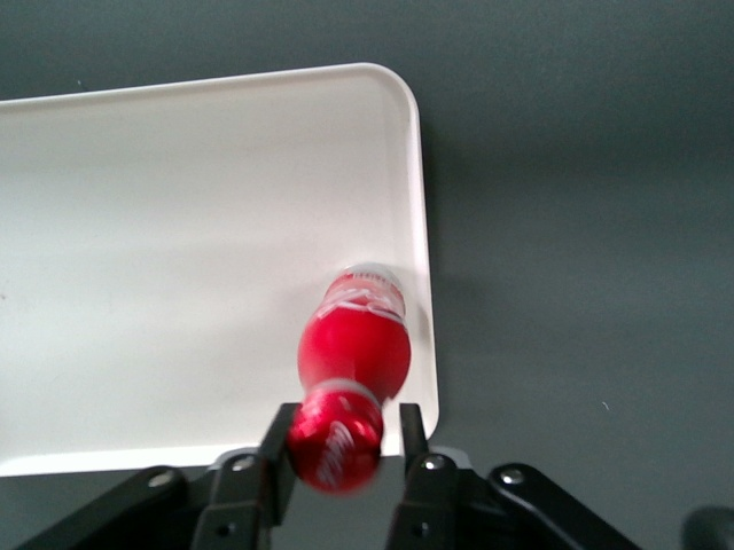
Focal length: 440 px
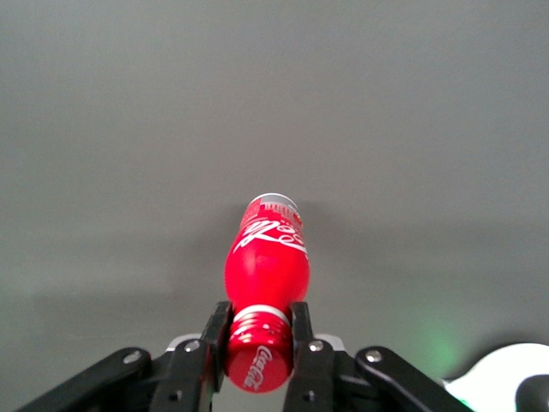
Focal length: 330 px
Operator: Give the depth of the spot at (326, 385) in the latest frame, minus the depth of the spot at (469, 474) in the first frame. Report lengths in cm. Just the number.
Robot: -3.6
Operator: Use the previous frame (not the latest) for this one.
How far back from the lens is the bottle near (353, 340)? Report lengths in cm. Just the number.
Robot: 16.6
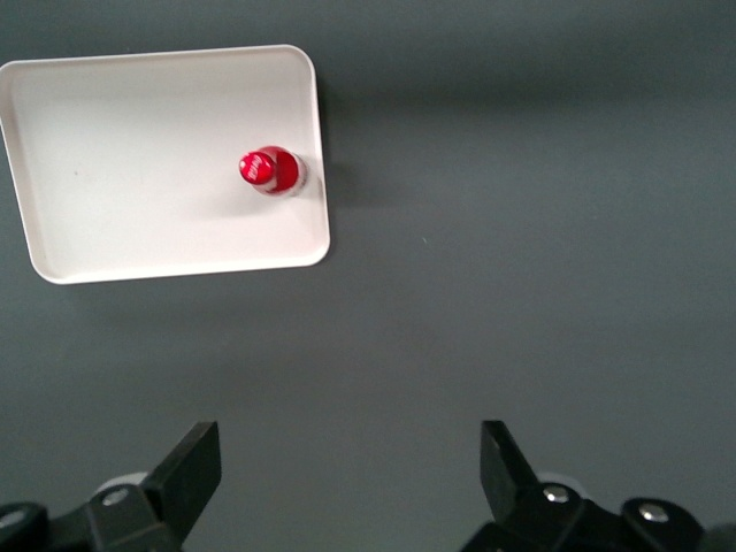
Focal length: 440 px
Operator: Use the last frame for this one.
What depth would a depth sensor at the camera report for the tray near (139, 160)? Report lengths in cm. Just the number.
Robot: 54.5
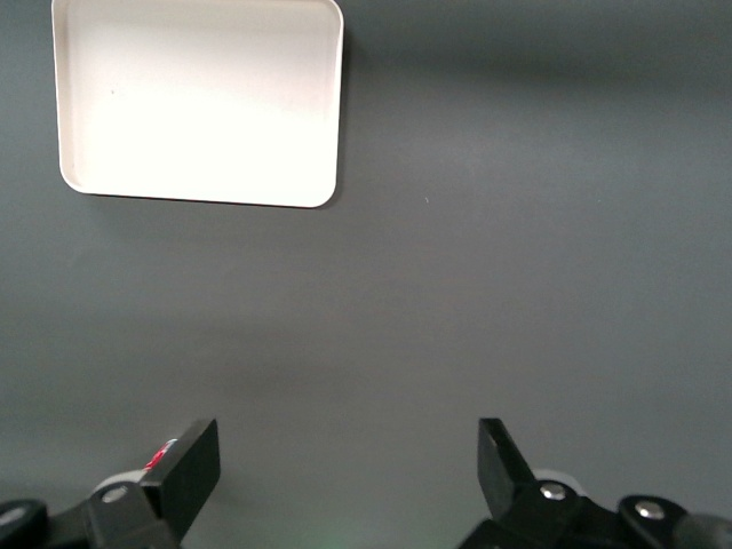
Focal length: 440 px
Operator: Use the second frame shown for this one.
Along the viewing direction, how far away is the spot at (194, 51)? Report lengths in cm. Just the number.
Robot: 31.8
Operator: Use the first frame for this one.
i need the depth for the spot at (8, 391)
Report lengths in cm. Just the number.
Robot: 33.0
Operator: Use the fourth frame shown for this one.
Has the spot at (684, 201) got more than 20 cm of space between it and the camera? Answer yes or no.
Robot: yes
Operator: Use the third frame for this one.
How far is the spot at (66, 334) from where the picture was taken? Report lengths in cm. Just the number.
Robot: 58.2
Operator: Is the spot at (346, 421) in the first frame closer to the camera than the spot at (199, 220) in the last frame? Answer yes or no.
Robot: yes
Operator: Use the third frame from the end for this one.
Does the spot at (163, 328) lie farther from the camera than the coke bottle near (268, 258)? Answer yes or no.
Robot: yes
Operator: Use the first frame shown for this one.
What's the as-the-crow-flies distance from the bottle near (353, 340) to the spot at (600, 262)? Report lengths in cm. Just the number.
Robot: 21.5
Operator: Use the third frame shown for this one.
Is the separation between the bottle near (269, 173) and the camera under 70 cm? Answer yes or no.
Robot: yes
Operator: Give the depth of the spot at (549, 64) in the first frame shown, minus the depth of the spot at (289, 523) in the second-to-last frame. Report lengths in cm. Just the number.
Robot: -37.4
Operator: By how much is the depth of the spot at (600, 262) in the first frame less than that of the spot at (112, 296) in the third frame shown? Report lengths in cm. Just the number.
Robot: 27.4
